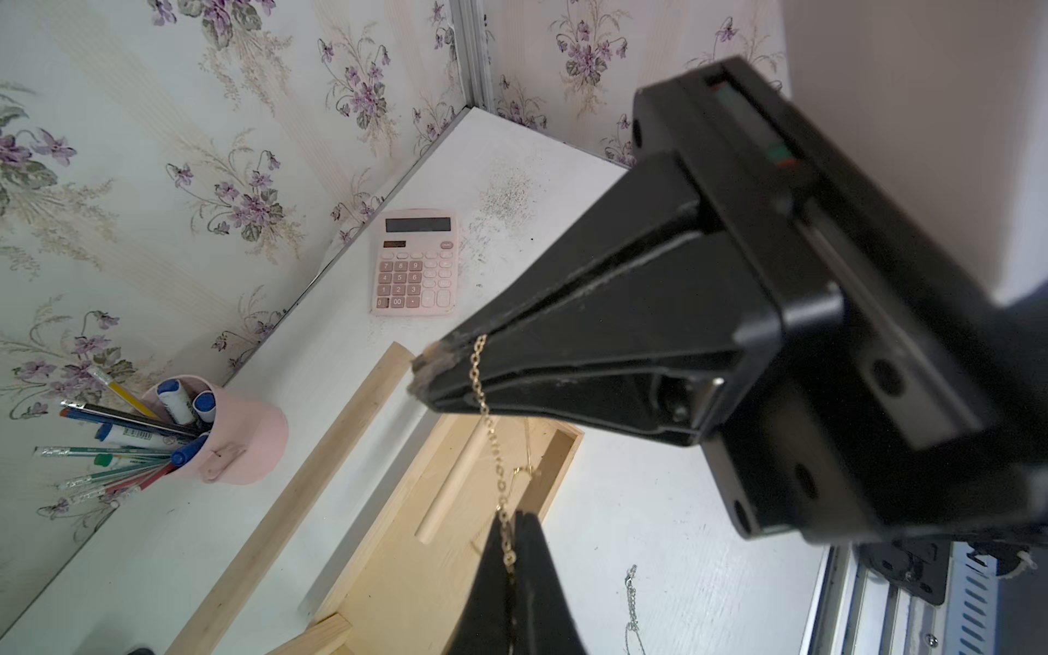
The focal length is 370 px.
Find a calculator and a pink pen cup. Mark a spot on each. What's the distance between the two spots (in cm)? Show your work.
Calculator: at (416, 262), depth: about 52.3 cm
Pink pen cup: at (242, 451), depth: about 38.3 cm
Difference in the image plane: about 25.1 cm
Depth difference = 52.3 - 38.3 = 14.0 cm
Total distance = sqrt(difference in the image plane^2 + depth difference^2) = sqrt(25.1^2 + 14.0^2) = 28.7 cm
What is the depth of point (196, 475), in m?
0.356
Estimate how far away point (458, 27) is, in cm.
60.8
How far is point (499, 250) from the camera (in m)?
0.554
